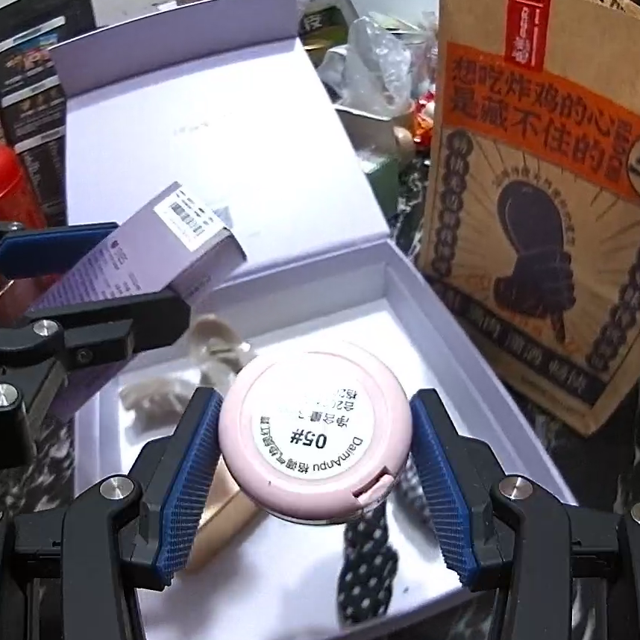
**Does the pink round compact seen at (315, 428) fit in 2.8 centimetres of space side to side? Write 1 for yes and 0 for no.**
0

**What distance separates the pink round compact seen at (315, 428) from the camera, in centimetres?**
Looks like 10.4 centimetres.

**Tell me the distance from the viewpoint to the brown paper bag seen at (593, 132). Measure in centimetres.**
16.3 centimetres or so.

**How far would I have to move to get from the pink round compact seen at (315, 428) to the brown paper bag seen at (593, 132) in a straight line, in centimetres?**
Around 16.3 centimetres, point to point.

